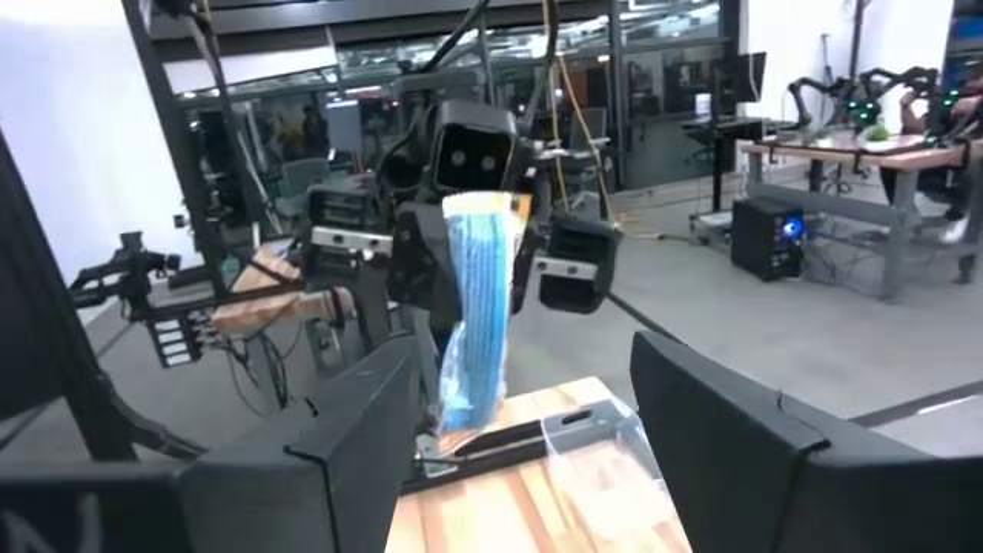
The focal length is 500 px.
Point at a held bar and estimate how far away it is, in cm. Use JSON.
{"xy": [478, 314], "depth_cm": 21.1}
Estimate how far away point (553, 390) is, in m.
0.985
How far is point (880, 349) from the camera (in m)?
2.489
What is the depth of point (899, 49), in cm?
388.0
